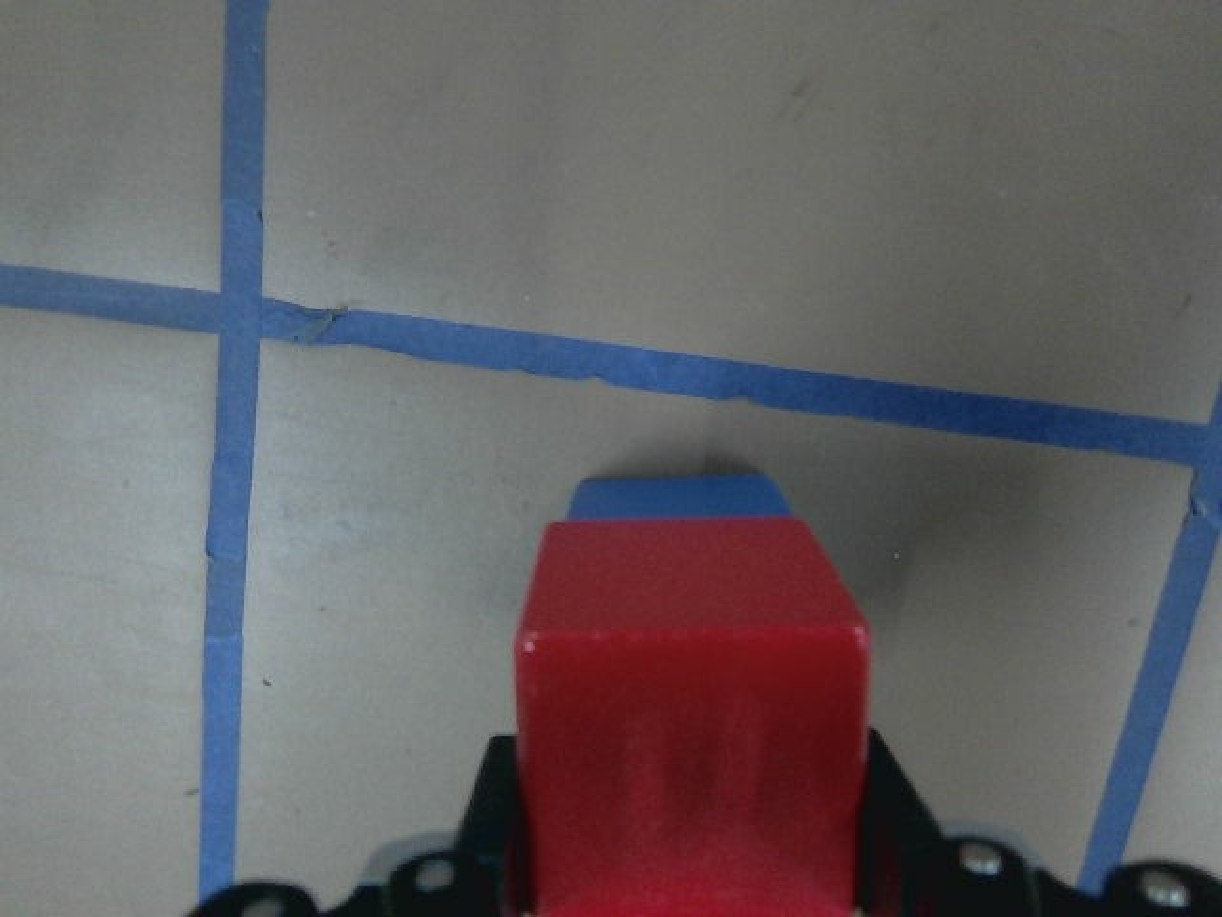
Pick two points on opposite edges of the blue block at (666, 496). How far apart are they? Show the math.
Physical size ≈ 4.8 cm
Opposite edges: (573, 498), (781, 494)
Size in the image = sqrt((781 - 573)^2 + (498 - 494)^2) = 208 px
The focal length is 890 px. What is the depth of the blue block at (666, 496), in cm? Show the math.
Distance = focal length * physical size / size in the image = 890 * 4.8 / 208 = 20.5 cm
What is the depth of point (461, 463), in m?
0.219
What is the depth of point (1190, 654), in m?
0.223
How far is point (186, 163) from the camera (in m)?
0.205
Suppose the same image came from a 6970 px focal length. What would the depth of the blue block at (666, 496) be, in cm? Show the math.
Distance = focal length * physical size / size in the image = 6970 * 4.8 / 208 = 160.8 cm
